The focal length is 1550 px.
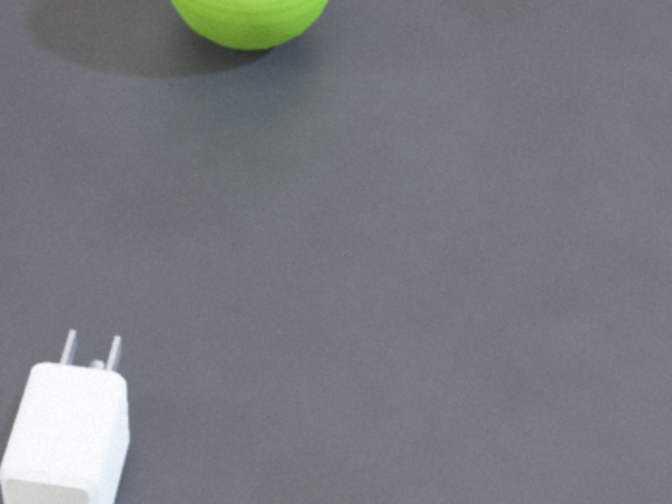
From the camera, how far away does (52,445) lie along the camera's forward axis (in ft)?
1.270

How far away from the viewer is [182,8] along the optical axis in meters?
0.532

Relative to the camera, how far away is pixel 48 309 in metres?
0.462

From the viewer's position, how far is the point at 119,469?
1.362ft

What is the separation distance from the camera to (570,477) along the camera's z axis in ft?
1.419

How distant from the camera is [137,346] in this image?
0.454 meters

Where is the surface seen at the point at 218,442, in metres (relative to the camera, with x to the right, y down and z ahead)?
(-0.033, 0.054, 0.432)

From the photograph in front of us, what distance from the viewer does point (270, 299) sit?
0.471 meters

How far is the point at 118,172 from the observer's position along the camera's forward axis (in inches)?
19.87

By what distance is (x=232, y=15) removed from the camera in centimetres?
52.1
